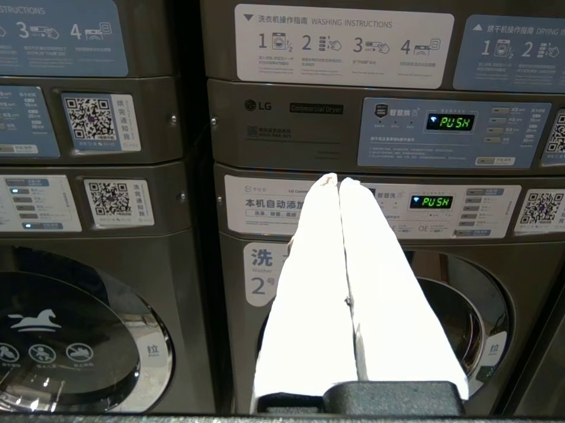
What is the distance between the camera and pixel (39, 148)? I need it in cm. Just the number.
59.2
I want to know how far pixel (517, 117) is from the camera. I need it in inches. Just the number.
21.7
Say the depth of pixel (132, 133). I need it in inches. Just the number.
23.3
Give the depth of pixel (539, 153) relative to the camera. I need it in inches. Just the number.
23.0
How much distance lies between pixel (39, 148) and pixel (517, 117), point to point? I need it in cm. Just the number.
71.1
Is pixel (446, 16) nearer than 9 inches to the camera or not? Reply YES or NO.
NO
